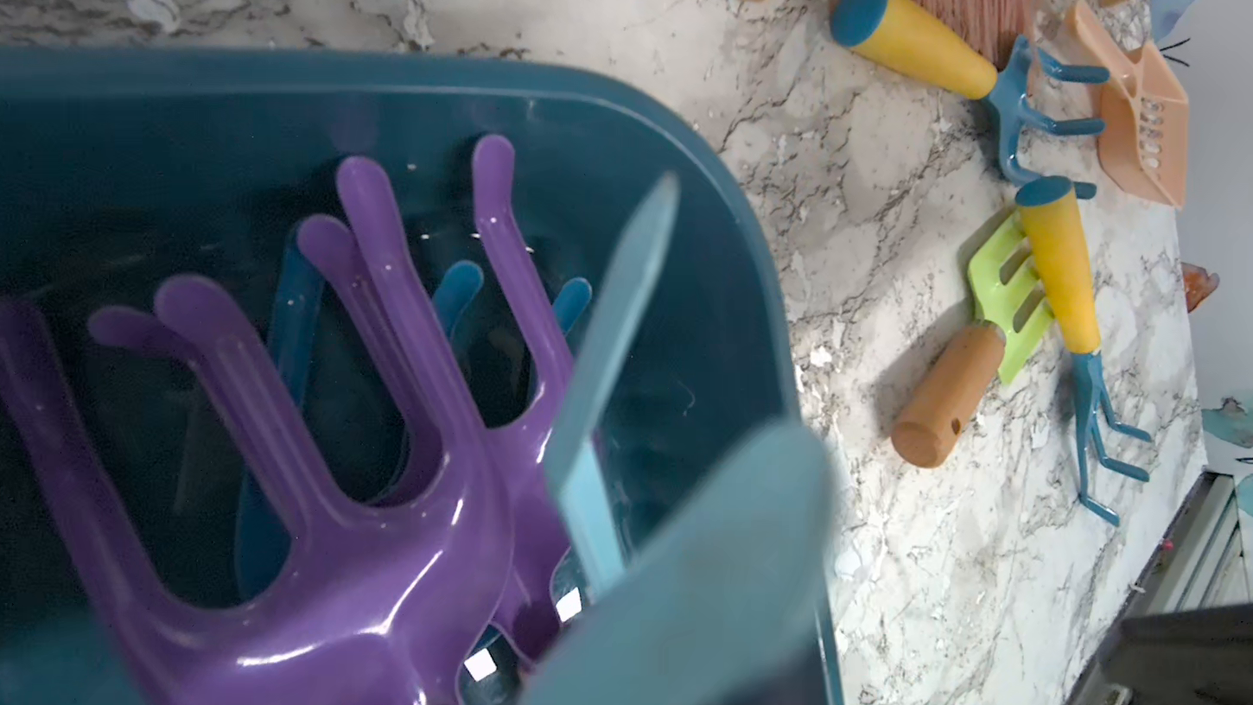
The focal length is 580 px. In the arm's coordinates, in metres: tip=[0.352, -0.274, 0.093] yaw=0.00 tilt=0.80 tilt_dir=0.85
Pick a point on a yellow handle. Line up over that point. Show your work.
Yellow handle: at (1047, 206)
Spot straight below the gripper: (521, 581)
Error right in the picture: about 0.291 m
Error up in the picture: about 0.123 m
Picture right, in the arm's axes = (cos(yaw), sin(yaw)) = (cos(0.00), sin(0.00)) = (1.000, 0.000)
Picture up, in the arm's axes = (-sin(yaw), cos(yaw)) = (0.000, 1.000)
Move = error right * picture right + error up * picture up = 0.291 * (1.000, 0.000) + 0.123 * (0.000, 1.000) = (0.291, 0.123) m
Goal = tip + move = (0.352, -0.274) + (0.291, 0.123) = (0.643, -0.151) m
Length of the move = sqrt(0.291^2 + 0.123^2) = 0.316 m
Lined up already (within 0.02 m)? 0.316 >= 0.02, so no
